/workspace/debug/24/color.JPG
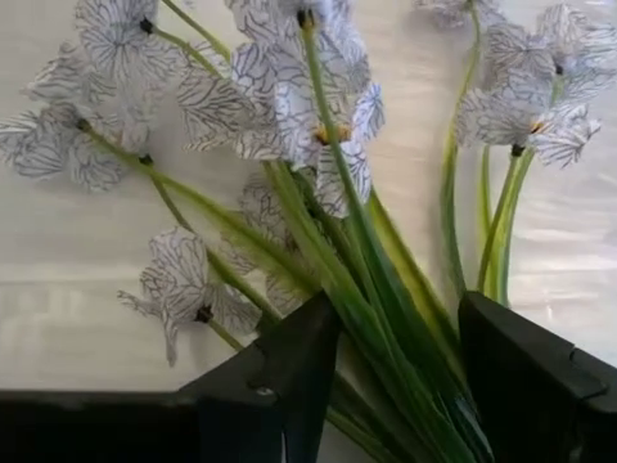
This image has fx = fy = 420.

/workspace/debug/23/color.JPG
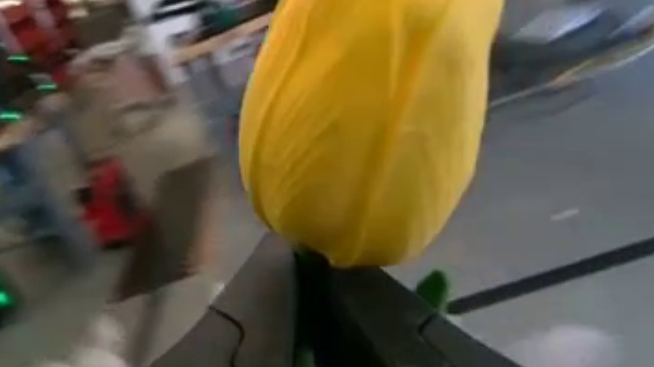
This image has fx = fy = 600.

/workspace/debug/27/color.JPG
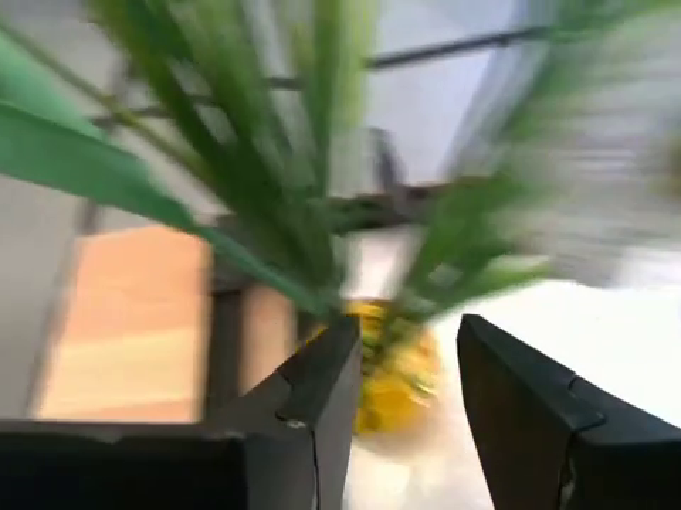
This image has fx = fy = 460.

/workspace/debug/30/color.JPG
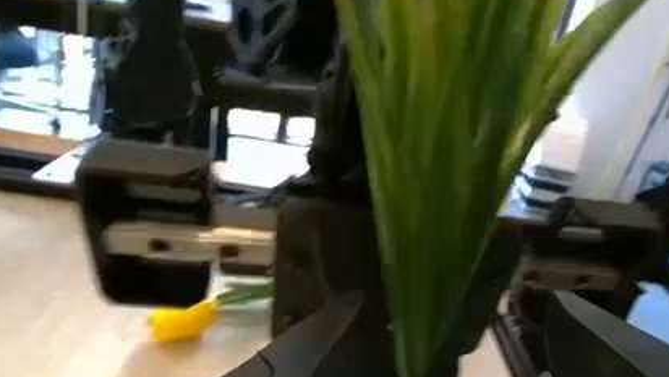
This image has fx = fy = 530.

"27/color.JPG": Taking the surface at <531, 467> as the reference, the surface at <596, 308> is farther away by 20.1 cm.
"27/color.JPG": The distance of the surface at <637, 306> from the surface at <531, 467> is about 24.6 cm.
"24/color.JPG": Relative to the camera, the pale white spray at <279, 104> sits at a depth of 10.2 cm.
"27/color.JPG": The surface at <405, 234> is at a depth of 31.8 cm.
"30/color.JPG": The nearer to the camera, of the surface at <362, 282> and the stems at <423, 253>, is the stems at <423, 253>.
